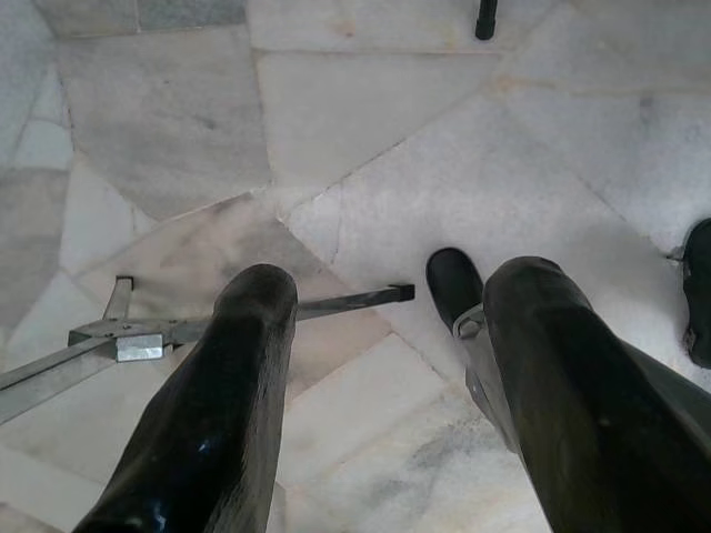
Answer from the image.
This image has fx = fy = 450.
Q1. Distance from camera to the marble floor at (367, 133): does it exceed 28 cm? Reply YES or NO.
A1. YES

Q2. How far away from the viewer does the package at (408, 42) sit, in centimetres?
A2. Can't see any package

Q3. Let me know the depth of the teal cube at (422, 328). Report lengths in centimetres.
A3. Teal cube not visible

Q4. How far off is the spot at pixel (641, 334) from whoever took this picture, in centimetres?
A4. About 59.1 cm

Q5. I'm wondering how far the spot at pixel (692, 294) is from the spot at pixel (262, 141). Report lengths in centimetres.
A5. About 61.1 cm

